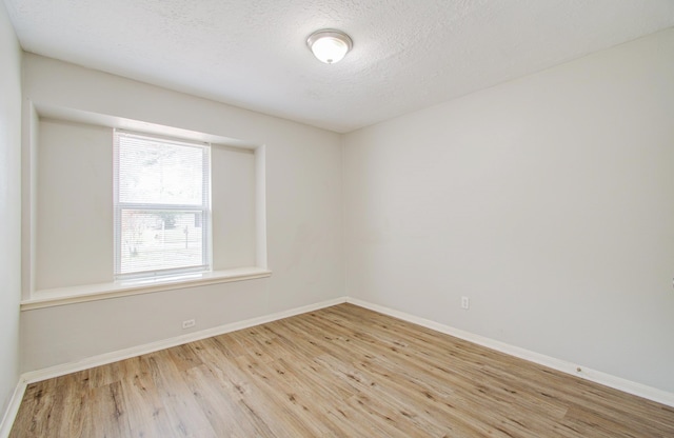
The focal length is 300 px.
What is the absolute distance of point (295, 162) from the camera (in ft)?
13.2

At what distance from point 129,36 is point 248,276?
2448mm

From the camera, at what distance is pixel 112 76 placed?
268 centimetres

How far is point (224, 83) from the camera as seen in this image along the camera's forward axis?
2.85 meters

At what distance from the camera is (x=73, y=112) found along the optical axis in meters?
2.56

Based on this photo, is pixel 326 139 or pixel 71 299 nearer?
pixel 71 299

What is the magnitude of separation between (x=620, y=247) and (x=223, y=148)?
13.0 feet

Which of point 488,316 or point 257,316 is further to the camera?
point 257,316

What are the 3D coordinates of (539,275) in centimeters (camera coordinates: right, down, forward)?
(178, 49, 262)

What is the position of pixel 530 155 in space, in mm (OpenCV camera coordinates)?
(1725, -569, 2668)

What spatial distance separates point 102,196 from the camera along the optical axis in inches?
112

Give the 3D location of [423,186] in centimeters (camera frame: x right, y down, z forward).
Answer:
(102, -38, 351)

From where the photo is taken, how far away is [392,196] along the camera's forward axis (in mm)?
3863

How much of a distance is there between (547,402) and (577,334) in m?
0.71

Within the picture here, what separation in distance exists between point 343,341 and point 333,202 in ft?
6.68

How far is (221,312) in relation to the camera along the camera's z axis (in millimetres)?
3338

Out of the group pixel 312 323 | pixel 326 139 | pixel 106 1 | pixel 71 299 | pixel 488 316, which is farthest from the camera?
pixel 326 139

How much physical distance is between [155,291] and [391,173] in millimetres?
2948

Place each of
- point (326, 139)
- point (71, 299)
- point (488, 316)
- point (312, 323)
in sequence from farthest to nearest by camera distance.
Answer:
point (326, 139)
point (312, 323)
point (488, 316)
point (71, 299)

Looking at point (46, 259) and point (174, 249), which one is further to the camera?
point (174, 249)

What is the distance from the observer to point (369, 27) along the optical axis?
6.70 ft

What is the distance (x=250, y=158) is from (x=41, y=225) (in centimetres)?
212

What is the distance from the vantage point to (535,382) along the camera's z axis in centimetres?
229
